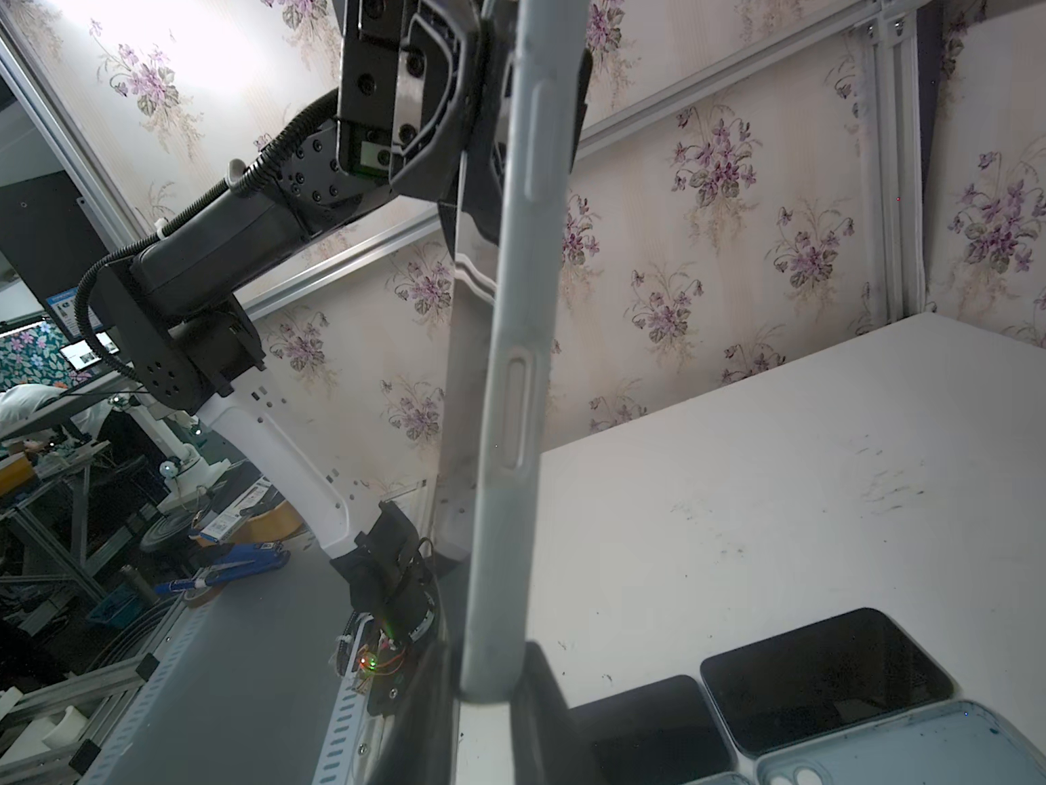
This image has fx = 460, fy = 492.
**Give me the range from the camera to the dark phone seen at (842, 671).**
33.6 cm

**The length of the dark phone seen at (842, 671) is what?**
14.6 cm

**What's the range from the camera to the phone case seen at (941, 758)?**
28.2 cm

